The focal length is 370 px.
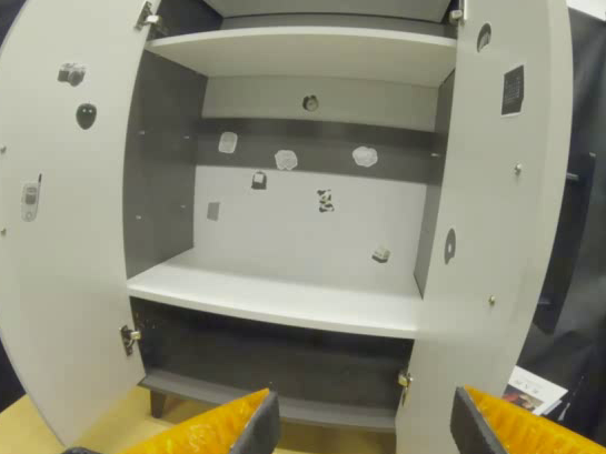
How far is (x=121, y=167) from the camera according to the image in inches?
19.53

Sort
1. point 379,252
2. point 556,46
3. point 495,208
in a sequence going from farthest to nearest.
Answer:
point 379,252
point 495,208
point 556,46

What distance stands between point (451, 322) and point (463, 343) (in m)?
0.048

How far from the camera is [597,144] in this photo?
0.810 meters

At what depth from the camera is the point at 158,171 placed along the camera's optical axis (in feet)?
2.018

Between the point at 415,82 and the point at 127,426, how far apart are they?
1.021 m

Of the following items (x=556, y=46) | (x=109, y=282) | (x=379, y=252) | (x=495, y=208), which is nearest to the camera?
(x=556, y=46)

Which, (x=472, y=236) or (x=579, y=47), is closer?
(x=472, y=236)

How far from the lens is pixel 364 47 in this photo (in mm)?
474

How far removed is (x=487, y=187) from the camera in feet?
0.861

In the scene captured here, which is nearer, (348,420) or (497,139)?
(497,139)

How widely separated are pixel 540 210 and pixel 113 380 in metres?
0.636

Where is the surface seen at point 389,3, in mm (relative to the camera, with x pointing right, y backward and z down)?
(144, -555, -506)

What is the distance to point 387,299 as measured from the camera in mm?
597

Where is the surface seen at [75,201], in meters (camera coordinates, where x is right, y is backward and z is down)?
(-0.303, -0.399, -0.045)

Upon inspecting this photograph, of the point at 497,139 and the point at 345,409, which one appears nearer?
the point at 497,139

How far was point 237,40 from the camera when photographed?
476 mm

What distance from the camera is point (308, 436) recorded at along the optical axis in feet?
2.036

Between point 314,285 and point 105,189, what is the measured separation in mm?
409

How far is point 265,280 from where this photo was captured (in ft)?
2.164

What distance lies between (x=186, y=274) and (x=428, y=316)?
17.41 inches

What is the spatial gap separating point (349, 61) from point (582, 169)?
49.0 centimetres

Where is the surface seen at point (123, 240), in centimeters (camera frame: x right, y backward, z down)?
(-29.6, -53.2, 1.8)
